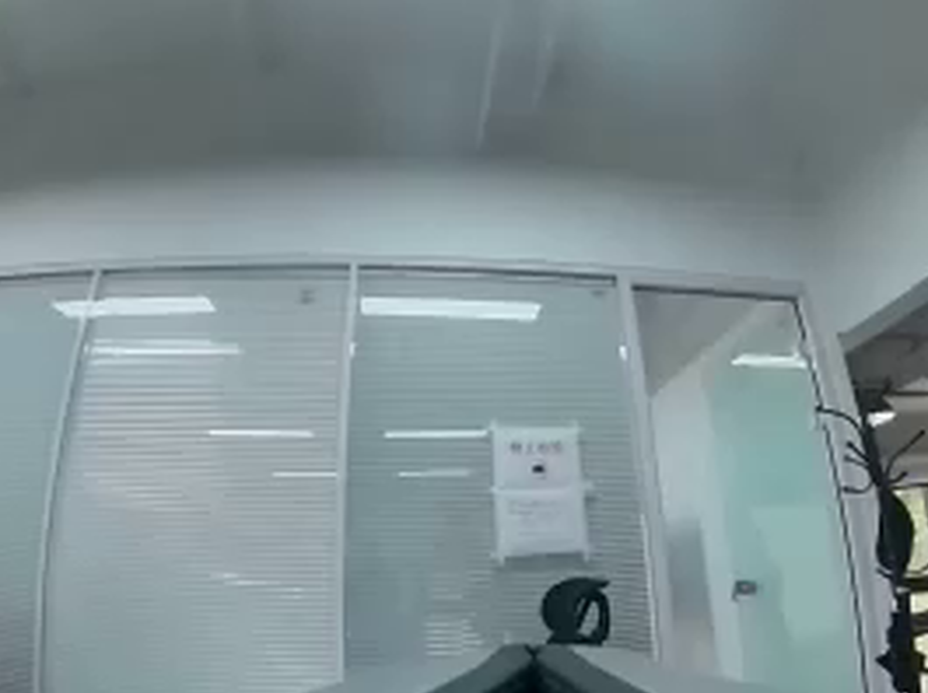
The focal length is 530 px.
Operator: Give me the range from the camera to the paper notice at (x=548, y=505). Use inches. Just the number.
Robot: 72.1
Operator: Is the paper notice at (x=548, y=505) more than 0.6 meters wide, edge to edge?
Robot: no
